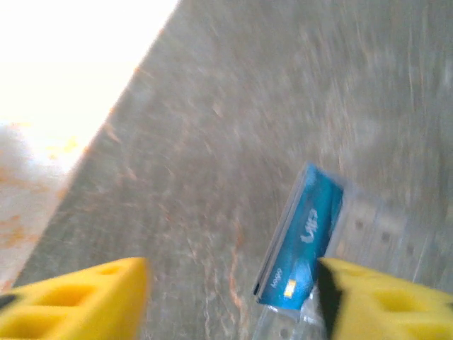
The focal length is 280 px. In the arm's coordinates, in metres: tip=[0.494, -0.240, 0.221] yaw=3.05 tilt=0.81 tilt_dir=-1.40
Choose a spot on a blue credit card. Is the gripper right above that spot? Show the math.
Blue credit card: pixel (287, 278)
Going straight down, the gripper lands at: (267, 269)
Gap right in the picture ≈ 0.011 m
Gap up in the picture ≈ -0.006 m
Picture right, in the arm's axes = (cos(yaw), sin(yaw)) = (cos(3.05), sin(3.05)) = (-0.996, 0.091)
Picture up, in the arm's axes = (-sin(yaw), cos(yaw)) = (-0.091, -0.996)
Move = gap right × picture right + gap up × picture up = 0.011 × (-0.996, 0.091) + (-0.006) × (-0.091, -0.996) = (-0.010, 0.007) m
New position = tip + move = (0.494, -0.240) + (-0.010, 0.007) = (0.484, -0.233) m
Distance to move = √((-0.010)² + 0.007²) = 0.012 m
Lined up (within 0.02 m)? 0.012 < 0.02, so yes
